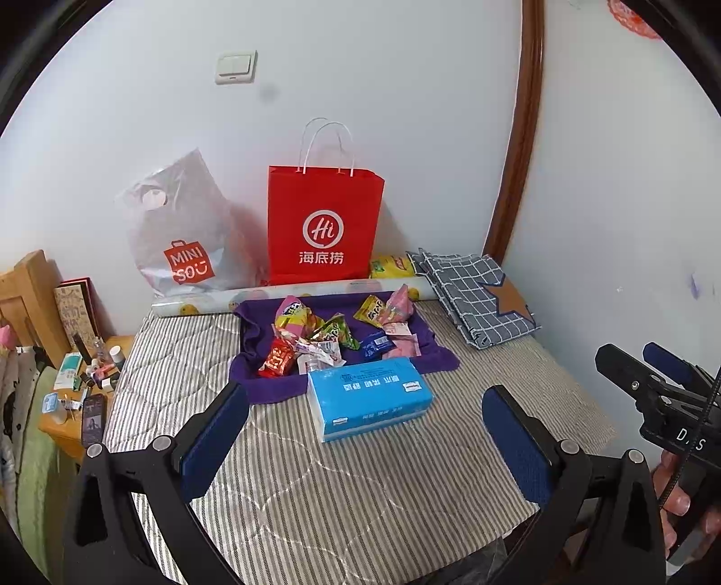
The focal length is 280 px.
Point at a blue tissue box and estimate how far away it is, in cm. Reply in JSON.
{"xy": [359, 398], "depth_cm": 33.8}
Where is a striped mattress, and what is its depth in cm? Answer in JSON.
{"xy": [391, 504], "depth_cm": 27.2}
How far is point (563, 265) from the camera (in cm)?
61.8
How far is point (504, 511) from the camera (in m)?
0.261
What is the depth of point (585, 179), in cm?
49.5
